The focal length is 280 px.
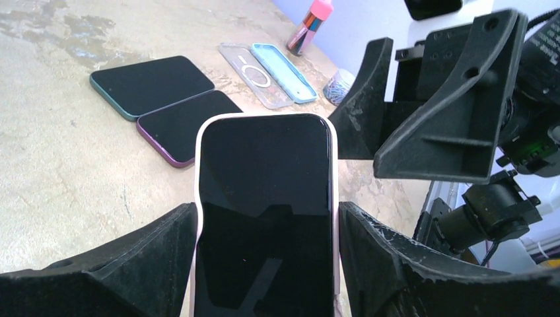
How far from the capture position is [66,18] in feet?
1.11

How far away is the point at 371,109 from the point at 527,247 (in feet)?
2.37

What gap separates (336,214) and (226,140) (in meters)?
0.07

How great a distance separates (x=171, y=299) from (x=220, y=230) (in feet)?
0.13

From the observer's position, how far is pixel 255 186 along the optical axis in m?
0.14

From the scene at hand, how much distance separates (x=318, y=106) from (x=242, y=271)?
459mm

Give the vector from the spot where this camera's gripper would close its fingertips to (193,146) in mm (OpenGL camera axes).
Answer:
(-94, 42, -168)

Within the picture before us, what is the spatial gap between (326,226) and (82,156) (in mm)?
237

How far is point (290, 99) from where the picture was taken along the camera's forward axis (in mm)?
509

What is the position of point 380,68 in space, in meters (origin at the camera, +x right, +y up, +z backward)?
(0.076, 0.073, -0.223)

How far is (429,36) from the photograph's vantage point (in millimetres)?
206

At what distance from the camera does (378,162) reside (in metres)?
0.15

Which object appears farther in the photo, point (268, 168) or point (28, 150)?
point (28, 150)

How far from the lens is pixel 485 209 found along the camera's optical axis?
0.41m

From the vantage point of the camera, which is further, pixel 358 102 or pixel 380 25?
pixel 380 25

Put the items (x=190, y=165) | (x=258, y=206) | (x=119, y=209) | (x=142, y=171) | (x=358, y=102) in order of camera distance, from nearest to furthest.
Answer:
(x=258, y=206)
(x=358, y=102)
(x=119, y=209)
(x=142, y=171)
(x=190, y=165)

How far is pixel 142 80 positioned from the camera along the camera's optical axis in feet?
1.10

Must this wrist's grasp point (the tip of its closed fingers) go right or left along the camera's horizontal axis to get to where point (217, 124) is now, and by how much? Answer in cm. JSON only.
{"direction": "left", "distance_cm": 2.8}

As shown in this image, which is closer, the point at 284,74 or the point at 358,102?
the point at 358,102

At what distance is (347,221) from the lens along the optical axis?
0.13 m

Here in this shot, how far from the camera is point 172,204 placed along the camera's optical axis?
0.895 ft

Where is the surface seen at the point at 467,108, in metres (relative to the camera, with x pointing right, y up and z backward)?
(0.110, 0.032, -0.170)

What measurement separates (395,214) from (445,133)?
34.0 centimetres

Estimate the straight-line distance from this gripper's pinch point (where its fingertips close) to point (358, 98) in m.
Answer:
0.12

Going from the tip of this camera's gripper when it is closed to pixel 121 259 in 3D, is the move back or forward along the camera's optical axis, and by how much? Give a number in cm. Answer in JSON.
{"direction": "back", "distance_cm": 7.2}

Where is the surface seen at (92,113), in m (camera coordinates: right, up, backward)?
(-0.194, 0.048, -0.284)

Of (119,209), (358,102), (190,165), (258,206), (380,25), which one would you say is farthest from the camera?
(380,25)
